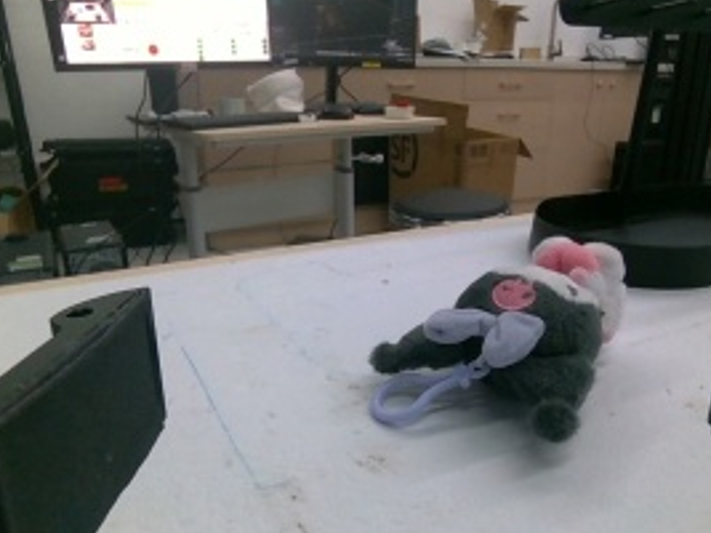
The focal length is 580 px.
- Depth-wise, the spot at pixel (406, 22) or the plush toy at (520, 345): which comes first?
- the plush toy at (520, 345)
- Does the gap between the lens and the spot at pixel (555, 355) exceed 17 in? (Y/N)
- N
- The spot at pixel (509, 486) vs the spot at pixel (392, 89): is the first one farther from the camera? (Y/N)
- N
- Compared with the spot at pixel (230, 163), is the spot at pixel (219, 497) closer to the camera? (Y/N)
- Y
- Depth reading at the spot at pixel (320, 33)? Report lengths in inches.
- 74.8 in
